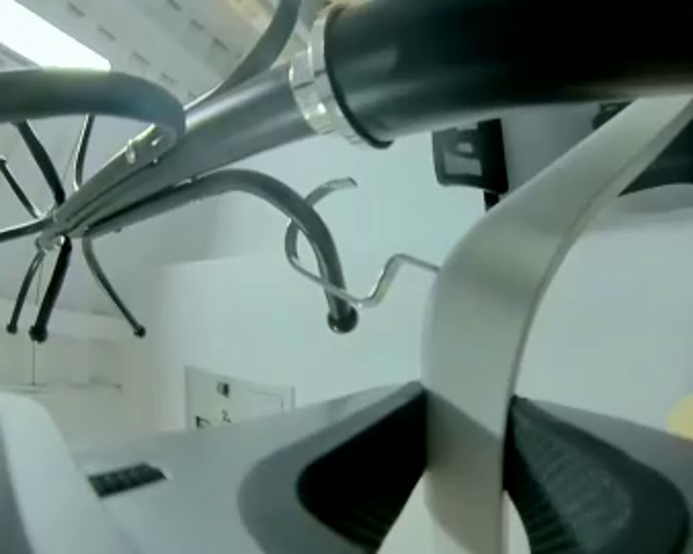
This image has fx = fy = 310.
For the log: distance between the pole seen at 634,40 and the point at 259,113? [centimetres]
The straight-line distance between the pole seen at 634,40 and the point at 259,113 is 13.3 cm.

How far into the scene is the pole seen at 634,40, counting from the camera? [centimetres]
The pole seen at 634,40 sits 4.1 cm from the camera.

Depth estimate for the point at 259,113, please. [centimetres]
The distance between the camera and the point at 259,113 comes out to 12.0 cm.

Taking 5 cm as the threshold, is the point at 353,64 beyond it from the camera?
yes

